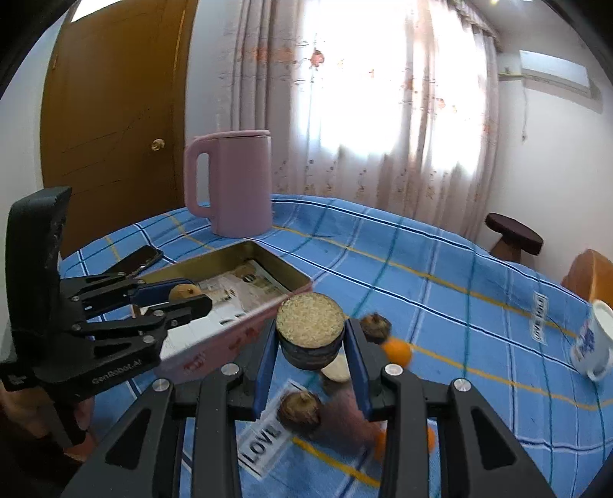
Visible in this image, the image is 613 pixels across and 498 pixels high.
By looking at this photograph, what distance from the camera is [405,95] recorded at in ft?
3.371

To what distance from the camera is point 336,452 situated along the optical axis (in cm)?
14.2

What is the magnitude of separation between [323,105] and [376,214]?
81.3 centimetres

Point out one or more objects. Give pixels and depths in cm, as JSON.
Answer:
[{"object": "cut fruit", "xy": [310, 335], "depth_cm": 10.3}]

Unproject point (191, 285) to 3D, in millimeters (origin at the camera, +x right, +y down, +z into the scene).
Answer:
(-95, 18, 173)

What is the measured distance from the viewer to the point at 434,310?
29.5 cm

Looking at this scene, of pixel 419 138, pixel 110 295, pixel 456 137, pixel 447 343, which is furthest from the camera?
pixel 456 137

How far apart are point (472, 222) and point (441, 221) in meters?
0.508

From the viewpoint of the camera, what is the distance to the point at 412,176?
1330 mm

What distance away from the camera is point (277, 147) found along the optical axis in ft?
3.245

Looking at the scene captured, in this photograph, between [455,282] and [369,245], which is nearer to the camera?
[455,282]

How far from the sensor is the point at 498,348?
8.81 inches

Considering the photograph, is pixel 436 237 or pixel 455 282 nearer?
pixel 455 282

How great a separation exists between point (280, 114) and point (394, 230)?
2.731 feet

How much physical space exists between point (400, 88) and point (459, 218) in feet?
4.144

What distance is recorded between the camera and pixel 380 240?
0.418 meters

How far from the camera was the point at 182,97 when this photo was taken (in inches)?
29.60

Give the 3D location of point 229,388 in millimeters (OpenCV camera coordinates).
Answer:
(-27, 43, 69)
